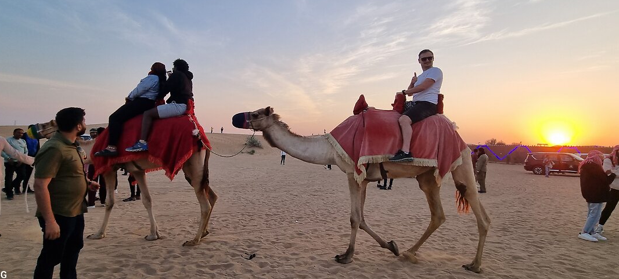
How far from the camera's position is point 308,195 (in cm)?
1304

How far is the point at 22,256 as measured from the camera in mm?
4662

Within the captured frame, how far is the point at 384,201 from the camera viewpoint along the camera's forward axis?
39.2 feet

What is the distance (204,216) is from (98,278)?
1.92 meters

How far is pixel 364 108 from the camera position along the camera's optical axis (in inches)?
210

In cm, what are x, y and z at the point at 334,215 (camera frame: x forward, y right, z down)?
(903, 65, 205)

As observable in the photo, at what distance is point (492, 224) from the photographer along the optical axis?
8.73 metres

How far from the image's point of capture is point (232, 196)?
11834mm

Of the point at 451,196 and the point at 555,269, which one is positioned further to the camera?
the point at 451,196

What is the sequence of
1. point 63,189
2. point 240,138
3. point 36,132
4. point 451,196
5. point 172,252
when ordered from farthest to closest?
1. point 240,138
2. point 451,196
3. point 172,252
4. point 36,132
5. point 63,189

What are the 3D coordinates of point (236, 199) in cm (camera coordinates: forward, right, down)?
(1129, -254, 206)

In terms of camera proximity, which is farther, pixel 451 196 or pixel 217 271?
pixel 451 196

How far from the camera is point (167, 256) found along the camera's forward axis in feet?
16.6

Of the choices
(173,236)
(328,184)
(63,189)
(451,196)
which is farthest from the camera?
(328,184)

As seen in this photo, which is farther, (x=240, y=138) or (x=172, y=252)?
(x=240, y=138)

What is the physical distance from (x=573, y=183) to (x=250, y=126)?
2339 cm

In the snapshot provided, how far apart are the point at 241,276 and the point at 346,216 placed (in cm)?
488

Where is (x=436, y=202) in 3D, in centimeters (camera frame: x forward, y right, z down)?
(559, 208, 104)

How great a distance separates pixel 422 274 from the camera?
194 inches

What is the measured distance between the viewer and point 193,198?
437 inches

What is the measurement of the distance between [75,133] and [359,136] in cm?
360

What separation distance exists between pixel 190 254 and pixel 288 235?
82.3 inches

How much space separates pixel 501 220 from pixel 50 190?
32.8ft
